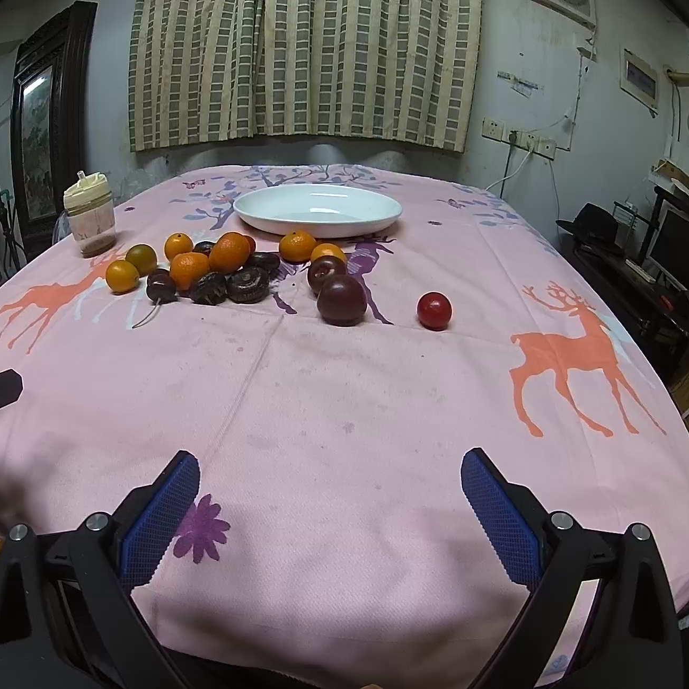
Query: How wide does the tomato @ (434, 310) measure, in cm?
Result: About 3.1 centimetres.
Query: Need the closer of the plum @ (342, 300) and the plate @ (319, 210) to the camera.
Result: The plum is in front.
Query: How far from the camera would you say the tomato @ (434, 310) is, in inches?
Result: The tomato @ (434, 310) sits about 10.3 inches away.
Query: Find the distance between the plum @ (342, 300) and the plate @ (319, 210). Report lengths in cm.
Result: Around 31.8 centimetres.
